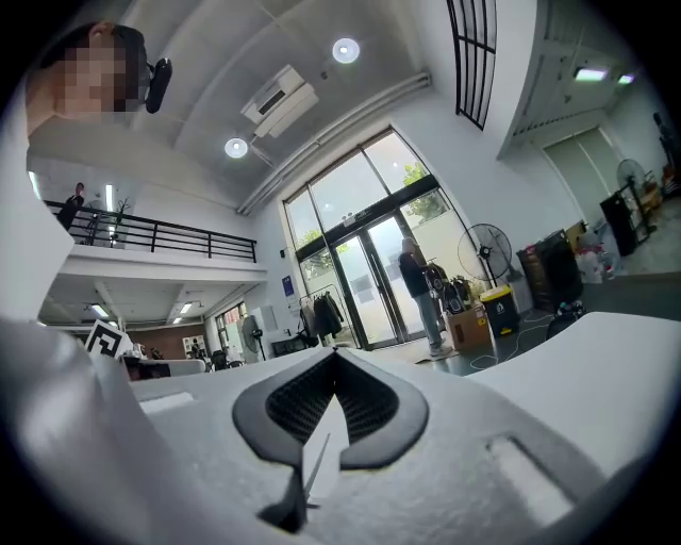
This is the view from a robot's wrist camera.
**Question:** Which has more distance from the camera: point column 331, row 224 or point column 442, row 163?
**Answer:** Point column 331, row 224

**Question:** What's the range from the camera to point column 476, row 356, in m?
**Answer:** ~1.32 m

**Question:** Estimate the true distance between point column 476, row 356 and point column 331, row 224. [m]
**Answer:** ~3.52 m

